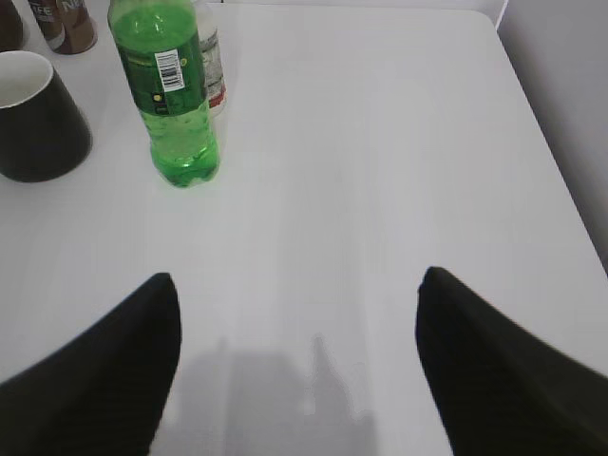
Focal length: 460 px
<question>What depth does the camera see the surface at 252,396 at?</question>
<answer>31.8 centimetres</answer>
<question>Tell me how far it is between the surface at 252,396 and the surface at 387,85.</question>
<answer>32.7 centimetres</answer>
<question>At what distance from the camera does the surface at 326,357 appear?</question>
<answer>33.2 centimetres</answer>
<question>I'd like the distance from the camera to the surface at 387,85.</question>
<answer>48.4 centimetres</answer>
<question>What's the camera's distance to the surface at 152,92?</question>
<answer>33.5 centimetres</answer>
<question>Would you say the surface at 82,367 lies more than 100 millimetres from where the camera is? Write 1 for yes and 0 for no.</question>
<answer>0</answer>
